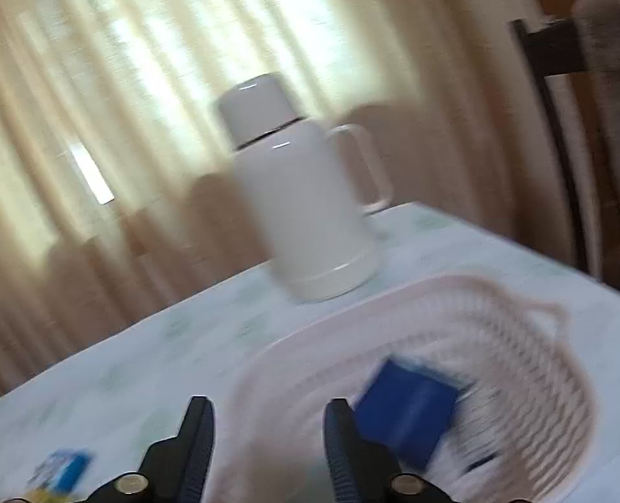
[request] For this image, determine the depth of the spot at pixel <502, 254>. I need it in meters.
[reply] 0.354 m
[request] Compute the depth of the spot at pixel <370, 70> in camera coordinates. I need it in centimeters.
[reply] 95.1 cm
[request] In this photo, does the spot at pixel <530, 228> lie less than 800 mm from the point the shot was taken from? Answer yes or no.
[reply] No
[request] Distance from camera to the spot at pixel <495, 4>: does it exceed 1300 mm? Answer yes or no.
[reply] No
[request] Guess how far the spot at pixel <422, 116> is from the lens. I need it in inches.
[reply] 38.5 in
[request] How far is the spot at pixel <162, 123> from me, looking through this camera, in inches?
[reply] 35.2 in
